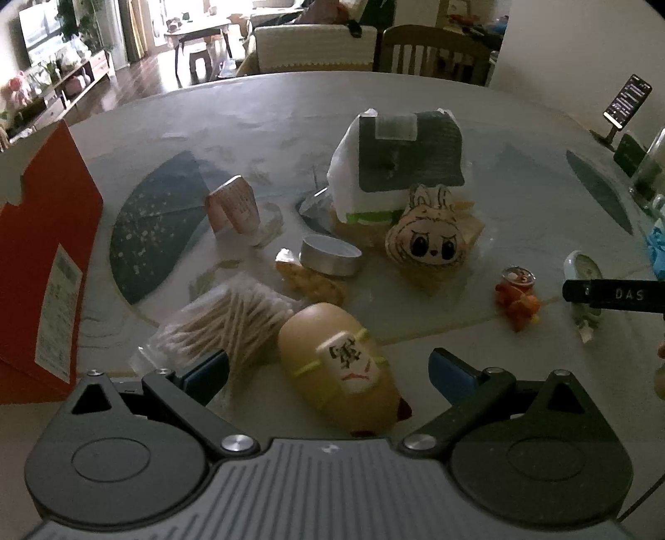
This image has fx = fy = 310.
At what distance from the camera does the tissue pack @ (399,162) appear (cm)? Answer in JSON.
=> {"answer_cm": 18.3}
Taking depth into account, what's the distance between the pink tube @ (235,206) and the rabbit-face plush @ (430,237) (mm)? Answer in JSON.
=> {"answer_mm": 127}
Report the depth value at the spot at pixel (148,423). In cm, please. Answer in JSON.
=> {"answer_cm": 6.0}
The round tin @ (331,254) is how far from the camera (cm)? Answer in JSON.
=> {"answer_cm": 18.8}
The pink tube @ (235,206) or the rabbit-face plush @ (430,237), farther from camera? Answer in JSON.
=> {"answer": "pink tube"}
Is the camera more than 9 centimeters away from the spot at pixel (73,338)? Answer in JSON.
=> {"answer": true}
